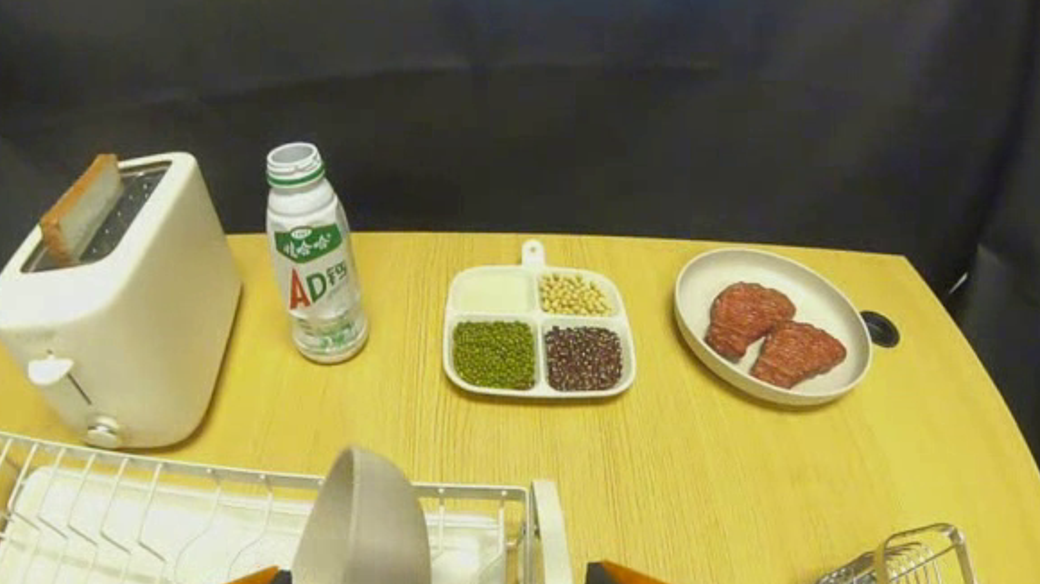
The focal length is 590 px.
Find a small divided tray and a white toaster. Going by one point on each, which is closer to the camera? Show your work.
Small divided tray: at (492, 291), depth ~ 54.7 cm
White toaster: at (110, 326), depth ~ 32.1 cm
Compare the depths: 32.1 < 54.7
Closer: white toaster
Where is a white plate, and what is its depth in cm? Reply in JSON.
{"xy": [723, 267], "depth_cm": 56.4}
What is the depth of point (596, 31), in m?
0.519
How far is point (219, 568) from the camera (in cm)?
34.6
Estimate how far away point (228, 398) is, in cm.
46.6
